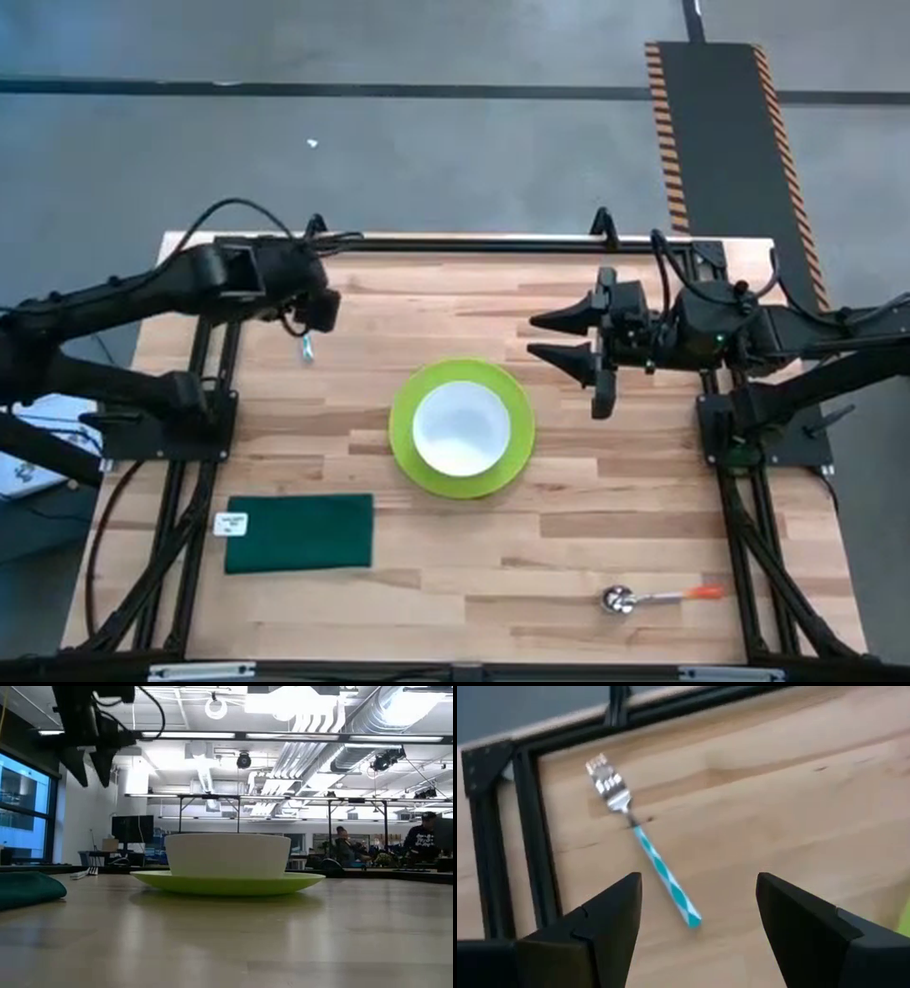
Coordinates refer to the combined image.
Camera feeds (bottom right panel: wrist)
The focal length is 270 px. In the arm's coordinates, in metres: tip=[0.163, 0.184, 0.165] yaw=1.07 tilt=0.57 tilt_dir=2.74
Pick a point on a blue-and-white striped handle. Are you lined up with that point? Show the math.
Blue-and-white striped handle: at (653, 857)
Going straight down, the gripper lands at: (701, 894)
Error right in the picture ~ -0.052 m
Error up in the picture ~ 0.040 m
Picture right, in the arm's axes = (cos(yaw), sin(yaw)) = (cos(1.07), sin(1.07)) = (0.480, 0.877)
Picture up, in the arm's axes = (-sin(yaw), cos(yaw)) = (-0.877, 0.480)
Move = error right * picture right + error up * picture up = -0.052 * (0.480, 0.877) + 0.040 * (-0.877, 0.480) = (-0.060, -0.026) m
Goal = tip + move = (0.163, 0.184) + (-0.060, -0.026) = (0.103, 0.158) m
Length of the move = sqrt((-0.060)**2 + (-0.026)**2) = 0.065 m
Lined up (within 0.02 m)? 0.065 >= 0.02, so no
